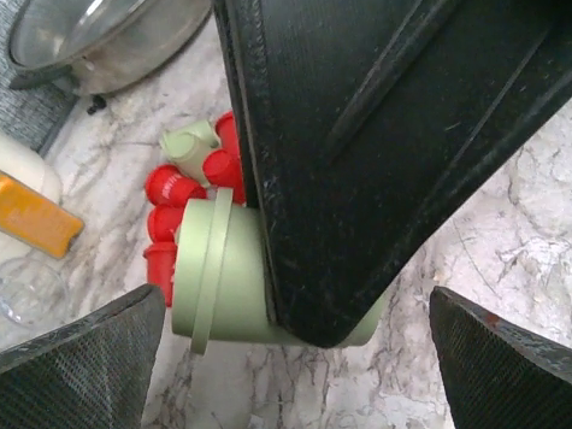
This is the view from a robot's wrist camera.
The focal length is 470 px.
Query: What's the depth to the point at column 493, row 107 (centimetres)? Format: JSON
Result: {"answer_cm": 8.0}
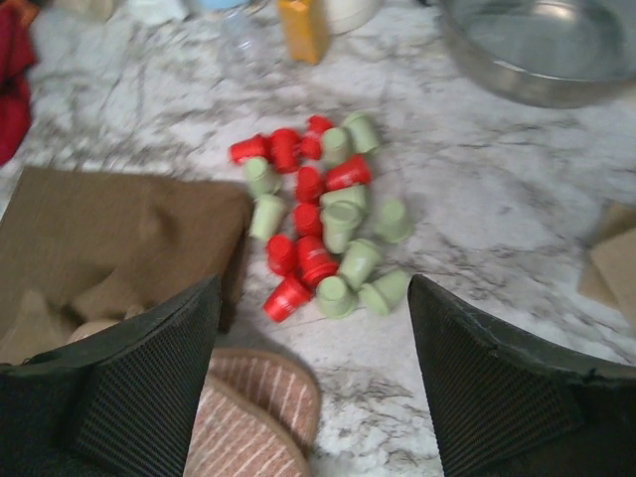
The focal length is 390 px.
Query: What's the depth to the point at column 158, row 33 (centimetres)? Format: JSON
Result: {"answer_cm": 55.6}
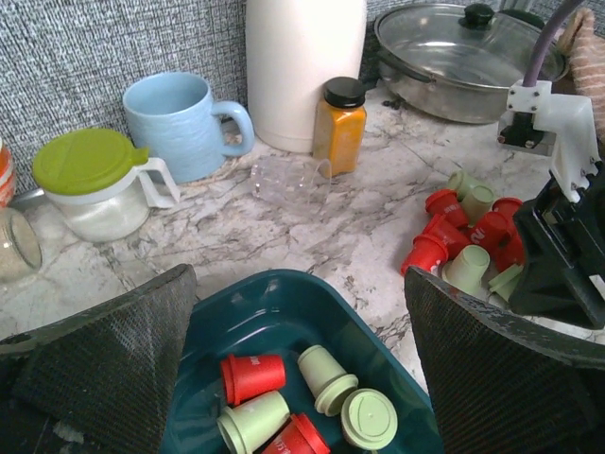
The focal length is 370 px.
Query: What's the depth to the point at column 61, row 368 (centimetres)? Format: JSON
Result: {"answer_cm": 7.1}
